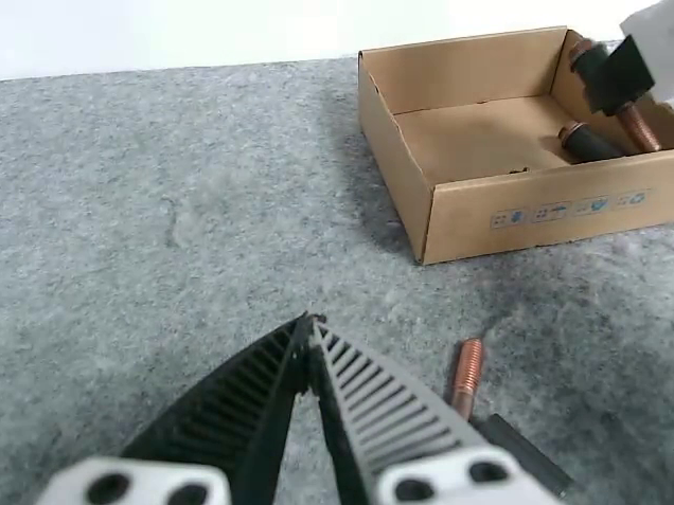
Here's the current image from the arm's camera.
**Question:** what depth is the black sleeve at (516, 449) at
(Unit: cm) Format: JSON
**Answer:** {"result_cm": 17.7}

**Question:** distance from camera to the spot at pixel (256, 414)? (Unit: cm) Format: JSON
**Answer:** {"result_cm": 9.2}

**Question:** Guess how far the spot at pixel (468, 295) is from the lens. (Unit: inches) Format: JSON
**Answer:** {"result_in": 9.3}

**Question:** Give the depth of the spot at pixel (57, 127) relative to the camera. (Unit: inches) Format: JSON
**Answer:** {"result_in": 14.4}

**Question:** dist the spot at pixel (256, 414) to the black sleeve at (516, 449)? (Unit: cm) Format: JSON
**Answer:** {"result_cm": 12.6}

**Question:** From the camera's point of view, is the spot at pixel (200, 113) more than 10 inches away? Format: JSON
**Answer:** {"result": true}

